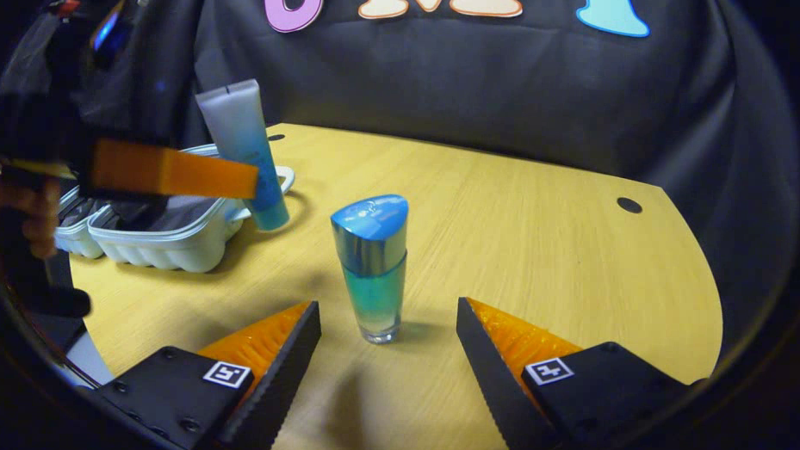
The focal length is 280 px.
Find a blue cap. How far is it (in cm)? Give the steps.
Location: (374, 265)
Edges: (335, 243), (405, 230)
Apparent size = √((405 - 335)² + (243 - 230)²) = 71 px
True size ≈ 3.9 cm
Depth = focal length · true size / apparent size = 280 · 3.9 / 71 = 15.4 cm
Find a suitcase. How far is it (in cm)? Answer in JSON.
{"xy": [158, 234], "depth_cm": 21.2}
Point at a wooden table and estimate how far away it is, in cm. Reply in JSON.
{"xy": [528, 247], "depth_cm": 30.5}
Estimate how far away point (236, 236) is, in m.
0.340
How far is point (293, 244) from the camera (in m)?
0.326
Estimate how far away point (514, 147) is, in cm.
56.7
